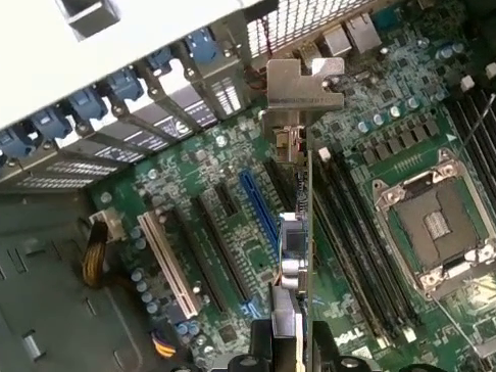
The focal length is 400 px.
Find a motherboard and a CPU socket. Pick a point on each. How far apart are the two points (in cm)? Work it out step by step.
Motherboard: at (449, 268), depth ≈ 30.1 cm
CPU socket: at (438, 227), depth ≈ 30.4 cm
Offset across the image ≈ 3.1 cm
Depth offset = 30.4 - 30.1 = 0.3 cm
Distance = √(offset across the image² + depth offset²) = √(3.1² + 0.3²) = 3.1 cm
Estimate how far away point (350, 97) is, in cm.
30.4
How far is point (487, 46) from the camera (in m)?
0.299
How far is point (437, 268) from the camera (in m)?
0.306
